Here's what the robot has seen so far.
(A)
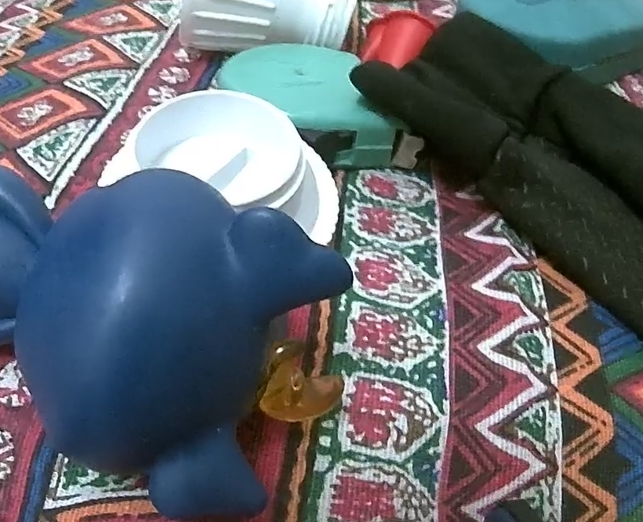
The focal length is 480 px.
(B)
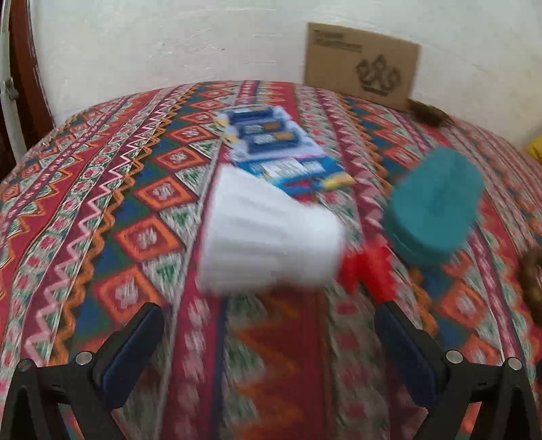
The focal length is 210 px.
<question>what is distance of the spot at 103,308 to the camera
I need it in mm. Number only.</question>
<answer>84</answer>
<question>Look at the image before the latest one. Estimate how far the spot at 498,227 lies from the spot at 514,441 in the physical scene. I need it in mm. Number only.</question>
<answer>71</answer>
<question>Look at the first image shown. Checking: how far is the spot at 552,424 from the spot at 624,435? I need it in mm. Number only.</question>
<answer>27</answer>
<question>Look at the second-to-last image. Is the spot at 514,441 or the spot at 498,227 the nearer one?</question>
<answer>spot at 514,441</answer>
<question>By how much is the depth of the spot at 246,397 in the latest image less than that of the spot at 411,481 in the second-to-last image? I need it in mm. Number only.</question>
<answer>25</answer>
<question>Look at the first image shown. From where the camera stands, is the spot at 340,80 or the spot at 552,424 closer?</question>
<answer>spot at 552,424</answer>
